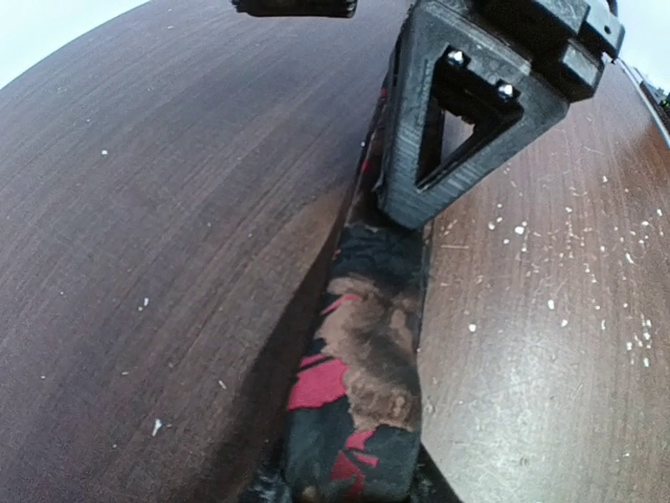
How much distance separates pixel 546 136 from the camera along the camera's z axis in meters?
0.208

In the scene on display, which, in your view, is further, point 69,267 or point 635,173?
point 635,173

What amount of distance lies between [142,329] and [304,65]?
0.210 m

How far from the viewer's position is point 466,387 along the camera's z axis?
112mm

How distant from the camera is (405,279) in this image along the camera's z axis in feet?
0.370

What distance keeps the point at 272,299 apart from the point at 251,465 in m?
0.059

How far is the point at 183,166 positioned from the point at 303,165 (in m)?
0.062

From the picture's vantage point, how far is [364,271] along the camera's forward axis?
111mm

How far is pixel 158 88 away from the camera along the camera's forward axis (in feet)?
0.688

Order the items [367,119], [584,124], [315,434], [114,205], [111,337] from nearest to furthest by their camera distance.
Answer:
[315,434]
[111,337]
[114,205]
[367,119]
[584,124]

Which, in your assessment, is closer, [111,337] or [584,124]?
[111,337]

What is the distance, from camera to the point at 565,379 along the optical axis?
0.375ft

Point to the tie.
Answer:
[366, 346]

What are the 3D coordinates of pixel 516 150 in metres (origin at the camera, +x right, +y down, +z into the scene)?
(0.063, -0.041, 0.114)

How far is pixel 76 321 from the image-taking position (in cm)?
11.2

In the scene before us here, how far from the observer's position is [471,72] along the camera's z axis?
0.341 ft

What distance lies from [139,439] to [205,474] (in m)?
0.026

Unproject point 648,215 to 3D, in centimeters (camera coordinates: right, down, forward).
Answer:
(20.7, -3.2, 17.6)
